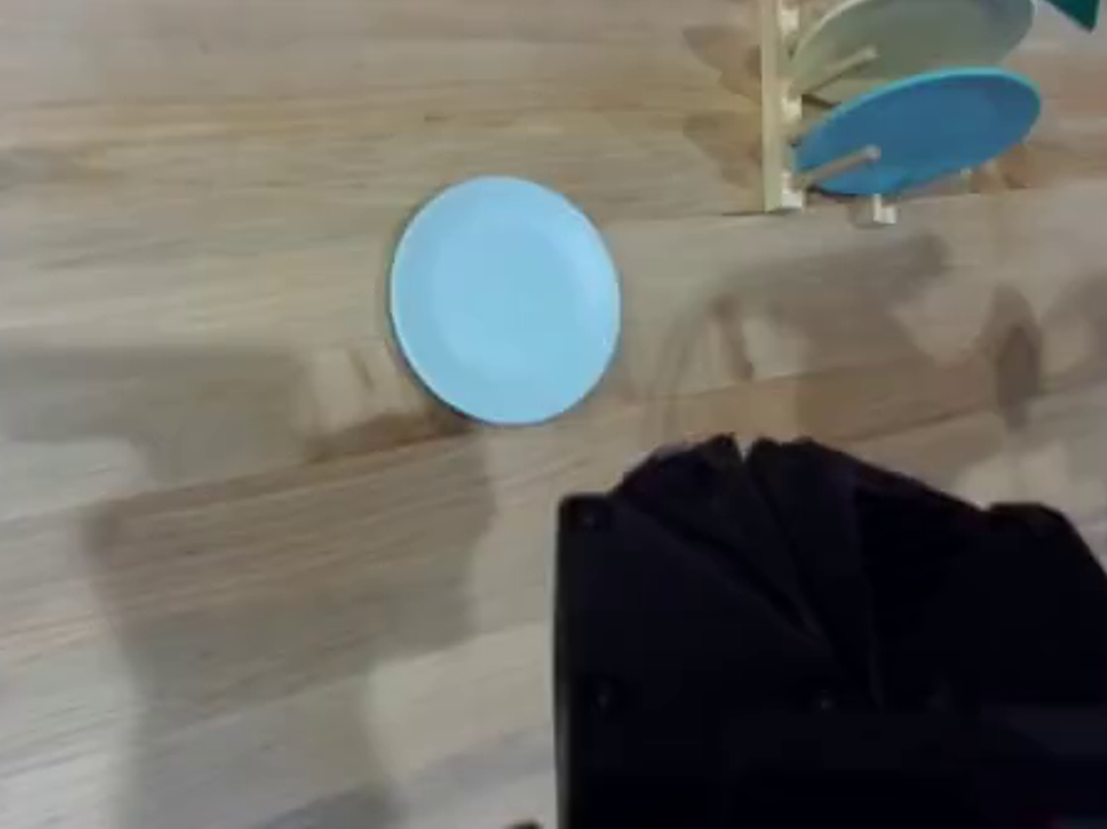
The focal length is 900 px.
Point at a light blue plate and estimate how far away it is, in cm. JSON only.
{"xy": [502, 274], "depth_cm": 42.0}
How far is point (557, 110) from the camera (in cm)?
44.4
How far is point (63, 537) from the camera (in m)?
0.338
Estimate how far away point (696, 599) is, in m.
0.146
